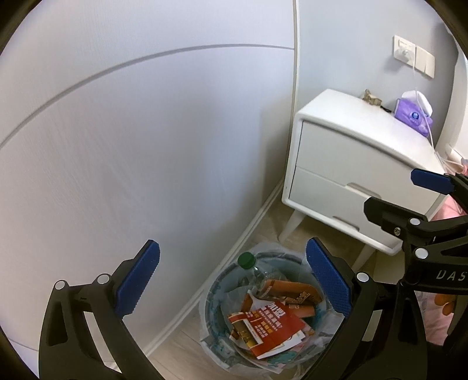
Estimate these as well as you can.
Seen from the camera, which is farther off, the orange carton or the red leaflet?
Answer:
The orange carton, it's more distant.
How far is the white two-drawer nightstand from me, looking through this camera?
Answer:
Looks like 28.3 cm.
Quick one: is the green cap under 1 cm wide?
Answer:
No
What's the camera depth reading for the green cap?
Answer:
Depth: 30.0 cm.
